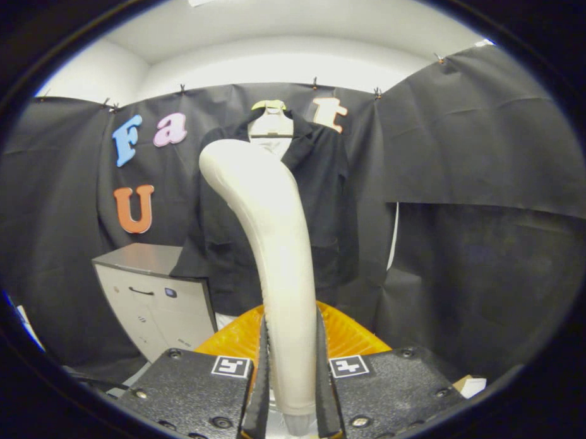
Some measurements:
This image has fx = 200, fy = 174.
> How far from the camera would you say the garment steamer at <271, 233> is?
around 112 millimeters
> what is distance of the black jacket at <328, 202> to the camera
around 522 millimeters
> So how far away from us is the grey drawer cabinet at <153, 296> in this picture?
around 484 millimeters
